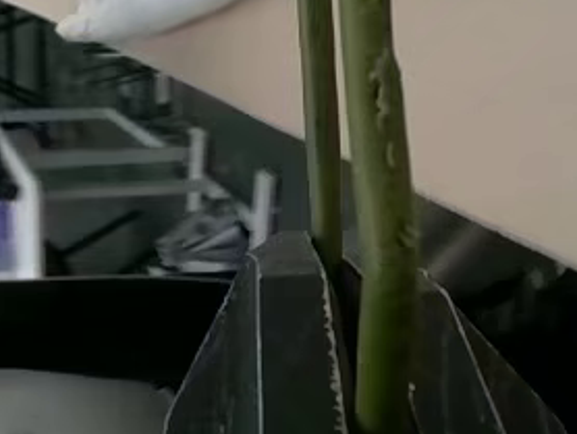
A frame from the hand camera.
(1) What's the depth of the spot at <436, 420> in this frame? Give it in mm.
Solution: 62 millimetres.
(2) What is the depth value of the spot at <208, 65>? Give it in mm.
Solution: 326 millimetres.
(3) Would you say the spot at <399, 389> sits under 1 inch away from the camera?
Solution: Nope.
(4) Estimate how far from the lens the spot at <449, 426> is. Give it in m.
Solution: 0.062 metres.
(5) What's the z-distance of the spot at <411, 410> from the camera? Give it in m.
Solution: 0.063 metres.
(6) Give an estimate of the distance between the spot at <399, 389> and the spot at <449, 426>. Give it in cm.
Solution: 0.5 centimetres.
